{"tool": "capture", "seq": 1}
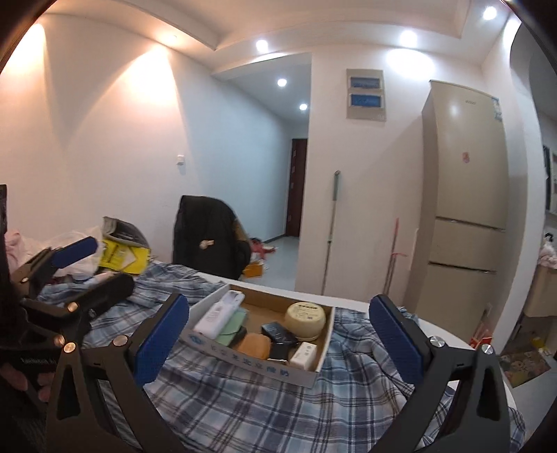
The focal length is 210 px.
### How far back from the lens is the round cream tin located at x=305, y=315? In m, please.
0.353

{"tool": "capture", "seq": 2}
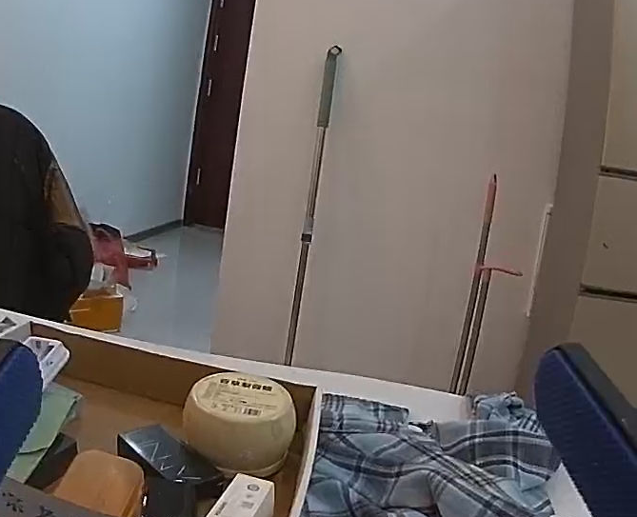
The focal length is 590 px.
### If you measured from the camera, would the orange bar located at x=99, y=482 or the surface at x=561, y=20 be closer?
orange bar located at x=99, y=482

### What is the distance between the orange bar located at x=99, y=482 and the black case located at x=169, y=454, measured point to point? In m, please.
0.060

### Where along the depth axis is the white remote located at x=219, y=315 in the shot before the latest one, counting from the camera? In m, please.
0.334

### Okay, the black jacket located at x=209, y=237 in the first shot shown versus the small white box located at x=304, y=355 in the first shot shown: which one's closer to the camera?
small white box

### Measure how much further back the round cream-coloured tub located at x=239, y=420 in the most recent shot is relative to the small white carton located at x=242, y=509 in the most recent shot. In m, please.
0.079

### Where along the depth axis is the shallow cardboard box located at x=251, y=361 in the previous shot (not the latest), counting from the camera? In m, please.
0.260

